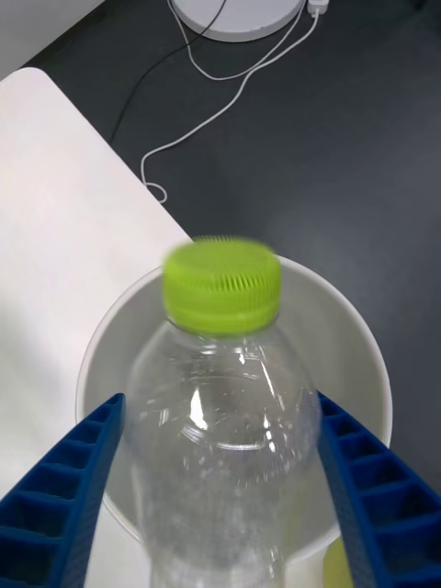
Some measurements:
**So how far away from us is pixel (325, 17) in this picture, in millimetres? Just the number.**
1490

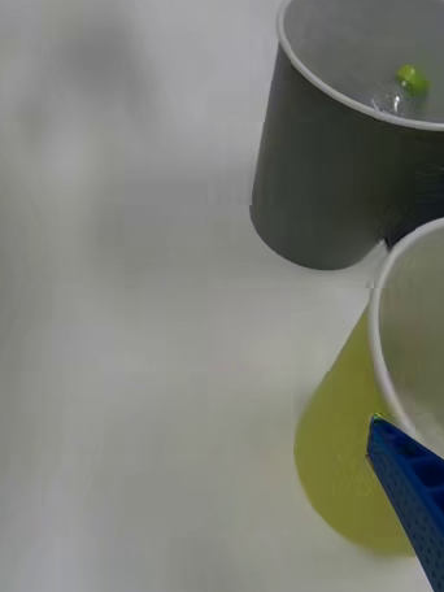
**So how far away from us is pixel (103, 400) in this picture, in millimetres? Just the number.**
470

